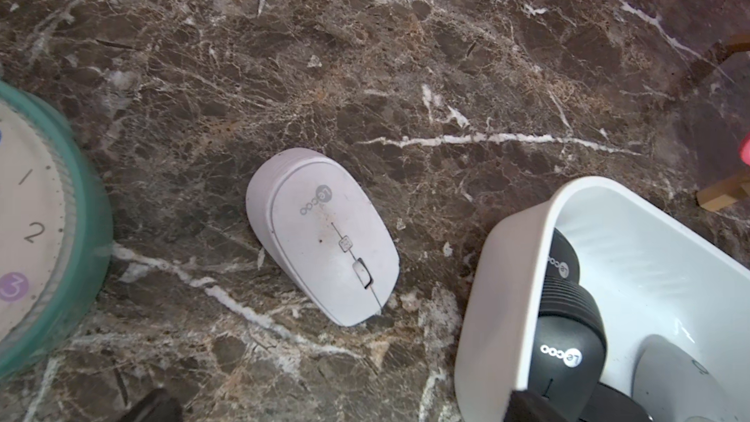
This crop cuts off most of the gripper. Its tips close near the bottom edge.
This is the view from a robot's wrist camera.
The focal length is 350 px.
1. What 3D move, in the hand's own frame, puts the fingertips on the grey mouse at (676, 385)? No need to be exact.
It's 23 centimetres to the right, 13 centimetres down and 10 centimetres forward.
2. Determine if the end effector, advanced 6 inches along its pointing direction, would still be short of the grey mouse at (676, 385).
no
